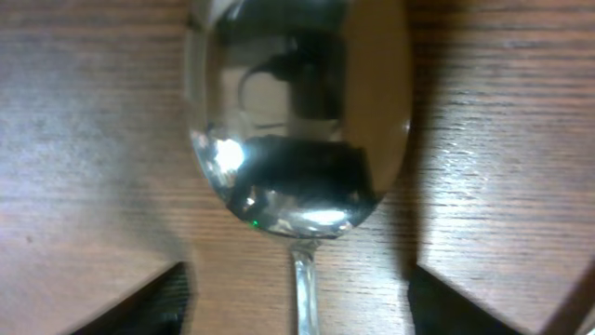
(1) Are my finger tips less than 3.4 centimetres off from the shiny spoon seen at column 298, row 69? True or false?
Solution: false
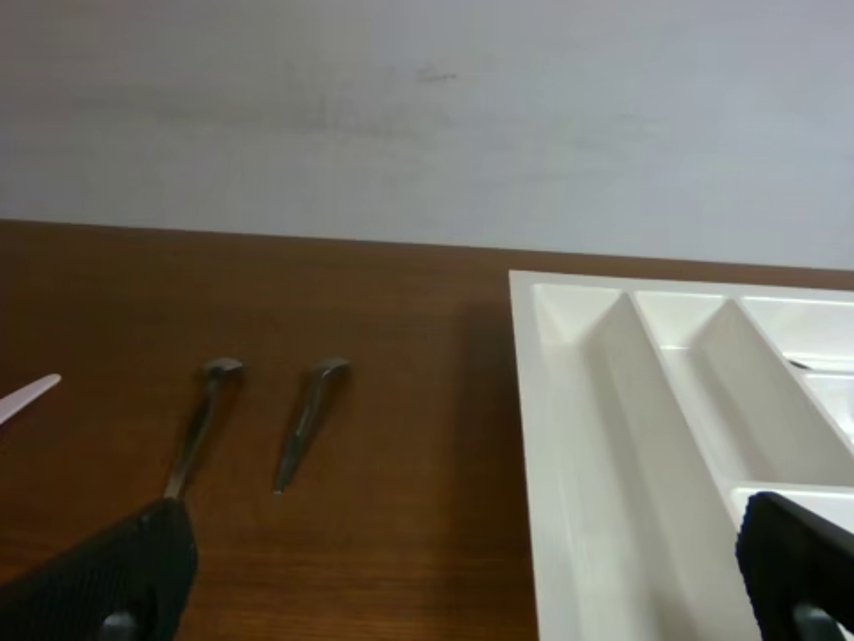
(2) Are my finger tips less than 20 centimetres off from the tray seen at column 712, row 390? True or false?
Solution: false
